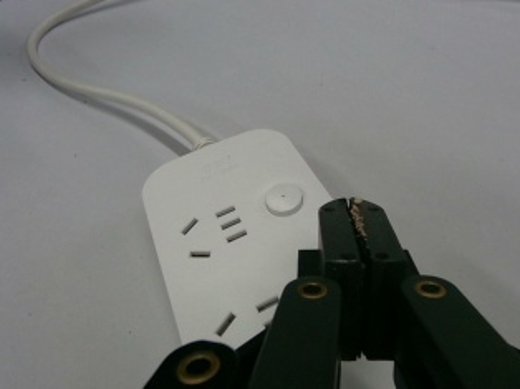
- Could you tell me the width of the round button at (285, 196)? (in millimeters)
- 14 millimeters.
